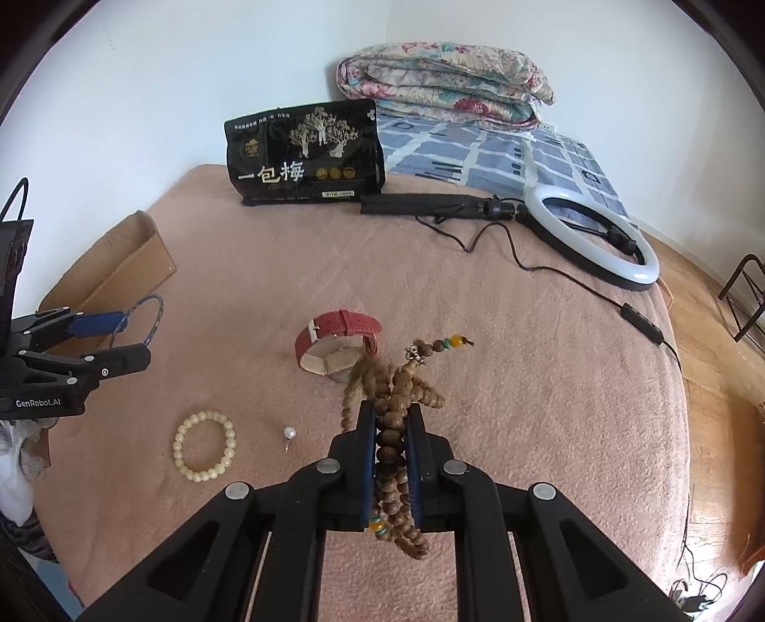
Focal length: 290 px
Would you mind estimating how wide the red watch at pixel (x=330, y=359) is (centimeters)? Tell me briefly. About 5.8 centimeters across.
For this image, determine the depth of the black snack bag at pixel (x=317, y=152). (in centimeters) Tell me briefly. Roughly 34.3 centimeters from the viewpoint.
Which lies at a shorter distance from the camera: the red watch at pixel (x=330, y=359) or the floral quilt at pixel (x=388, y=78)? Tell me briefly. Pretty sure it's the red watch.
